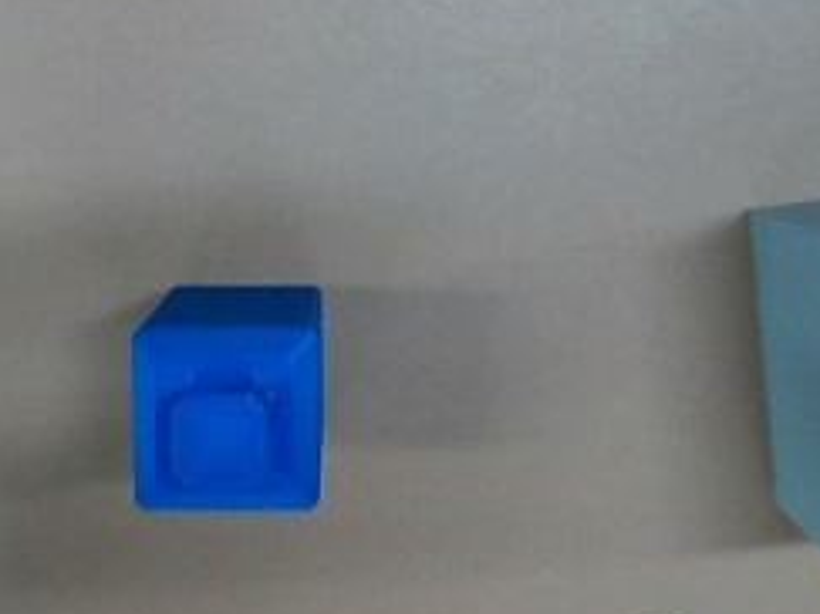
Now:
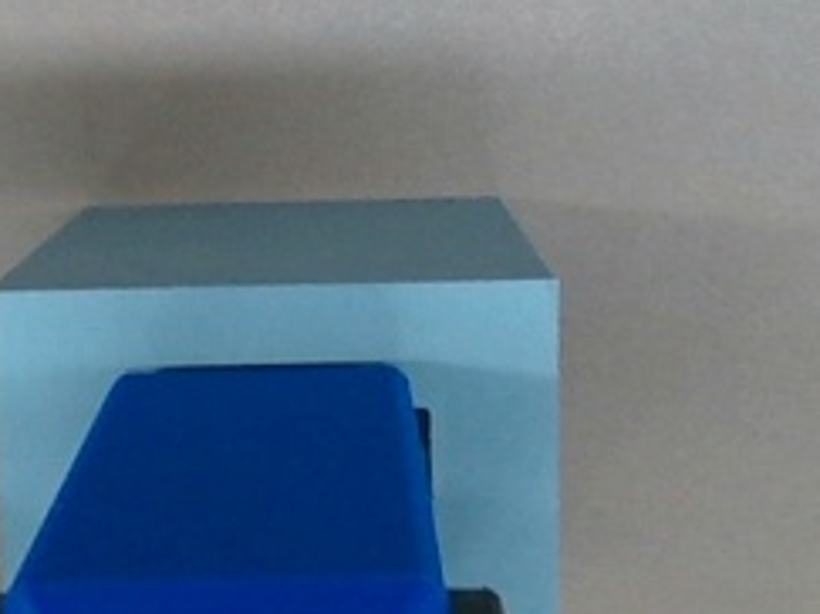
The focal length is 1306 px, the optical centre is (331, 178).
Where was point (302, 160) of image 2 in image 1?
out of view
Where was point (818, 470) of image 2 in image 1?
out of view
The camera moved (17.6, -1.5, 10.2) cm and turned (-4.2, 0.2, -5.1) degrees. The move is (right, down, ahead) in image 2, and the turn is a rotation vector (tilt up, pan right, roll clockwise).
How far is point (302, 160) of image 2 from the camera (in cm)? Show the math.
In image 1: out of view, so can't triangulate
Depth by eye ≈ 27.8 cm
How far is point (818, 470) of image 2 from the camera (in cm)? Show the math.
In image 1: out of view, so can't triangulate
Depth by eye ≈ 28.7 cm
